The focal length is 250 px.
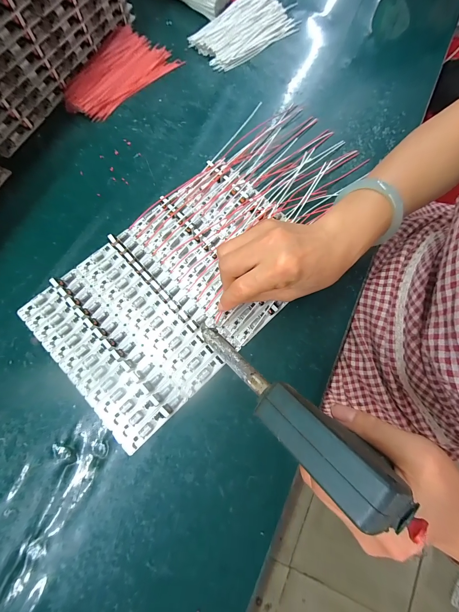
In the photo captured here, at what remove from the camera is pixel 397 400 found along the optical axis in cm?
31.7

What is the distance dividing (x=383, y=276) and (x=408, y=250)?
0.046 m

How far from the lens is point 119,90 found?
33.3 centimetres

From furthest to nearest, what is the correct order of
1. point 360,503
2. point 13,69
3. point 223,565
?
1. point 13,69
2. point 223,565
3. point 360,503

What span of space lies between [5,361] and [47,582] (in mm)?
199

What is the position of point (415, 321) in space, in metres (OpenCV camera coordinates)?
(0.210, 0.017, 0.282)

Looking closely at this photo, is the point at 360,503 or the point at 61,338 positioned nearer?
the point at 360,503

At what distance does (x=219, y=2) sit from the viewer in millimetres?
366

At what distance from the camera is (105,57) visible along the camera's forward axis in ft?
1.093

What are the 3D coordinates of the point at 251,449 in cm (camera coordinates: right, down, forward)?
(2.1, 14.0, 24.4)

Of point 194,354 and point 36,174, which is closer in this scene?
point 194,354

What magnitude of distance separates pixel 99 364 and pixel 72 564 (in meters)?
0.170

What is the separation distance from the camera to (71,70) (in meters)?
0.330

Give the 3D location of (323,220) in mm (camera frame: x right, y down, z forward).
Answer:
(89, -81, 235)

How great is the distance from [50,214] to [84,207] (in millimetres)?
40

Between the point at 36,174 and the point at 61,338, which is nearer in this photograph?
the point at 61,338

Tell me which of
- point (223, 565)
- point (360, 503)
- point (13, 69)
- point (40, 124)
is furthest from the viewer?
point (40, 124)

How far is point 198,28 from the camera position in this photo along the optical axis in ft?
1.216

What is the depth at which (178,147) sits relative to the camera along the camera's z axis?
1.073ft

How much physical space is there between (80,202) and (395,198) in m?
0.345

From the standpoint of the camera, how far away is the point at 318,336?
276 millimetres

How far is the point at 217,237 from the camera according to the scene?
0.296 meters

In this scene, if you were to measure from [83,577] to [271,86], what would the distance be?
0.598 m
